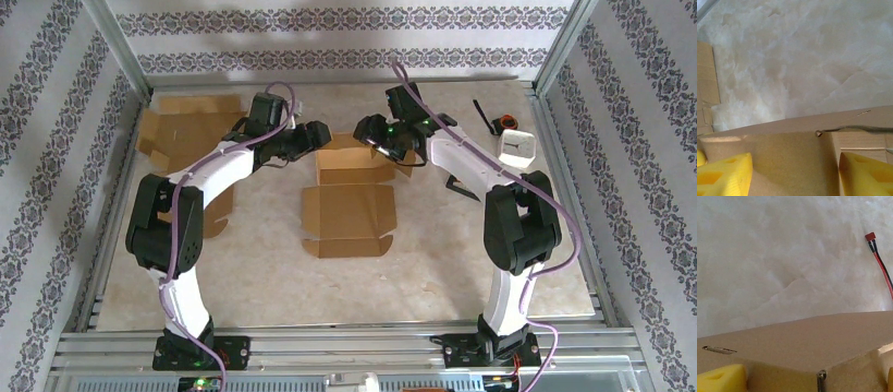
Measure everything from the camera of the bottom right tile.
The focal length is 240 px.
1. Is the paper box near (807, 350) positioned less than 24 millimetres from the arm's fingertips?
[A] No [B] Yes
[B]
